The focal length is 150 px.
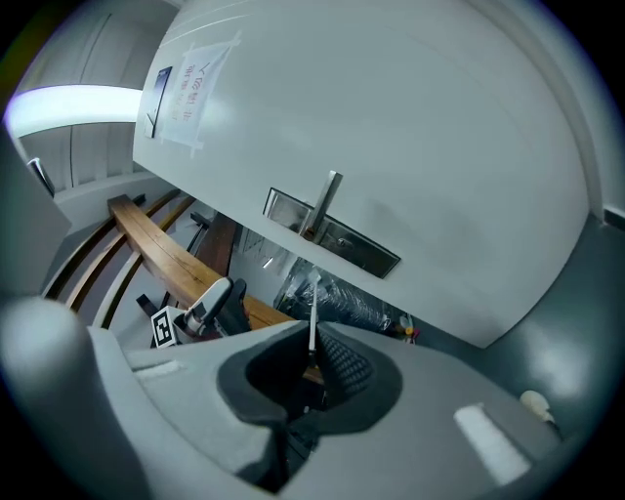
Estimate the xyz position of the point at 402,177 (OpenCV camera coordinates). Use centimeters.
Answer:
(16.7, -13.2, 23.5)

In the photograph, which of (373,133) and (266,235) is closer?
(373,133)

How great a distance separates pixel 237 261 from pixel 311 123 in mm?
3024

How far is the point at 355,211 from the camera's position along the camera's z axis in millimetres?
287

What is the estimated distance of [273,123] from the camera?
241 millimetres

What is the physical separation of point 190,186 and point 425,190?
60.6 cm

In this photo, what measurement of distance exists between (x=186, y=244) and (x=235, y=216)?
2.951 meters

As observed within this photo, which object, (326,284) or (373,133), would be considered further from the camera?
(326,284)

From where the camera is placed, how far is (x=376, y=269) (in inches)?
12.74

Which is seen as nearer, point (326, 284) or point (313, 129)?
point (313, 129)

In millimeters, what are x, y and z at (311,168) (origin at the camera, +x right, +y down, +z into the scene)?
(-4, -157, 269)

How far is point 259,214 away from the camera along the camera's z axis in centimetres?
34.1

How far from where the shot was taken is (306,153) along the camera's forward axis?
0.847ft

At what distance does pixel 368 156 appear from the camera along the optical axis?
236mm

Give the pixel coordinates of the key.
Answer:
(312, 315)

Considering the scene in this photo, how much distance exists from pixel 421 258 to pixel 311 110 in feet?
1.254

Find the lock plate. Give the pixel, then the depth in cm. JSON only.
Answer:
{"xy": [337, 237], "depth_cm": 31.1}

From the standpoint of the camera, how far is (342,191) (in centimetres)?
27.7

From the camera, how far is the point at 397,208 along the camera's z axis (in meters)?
0.263
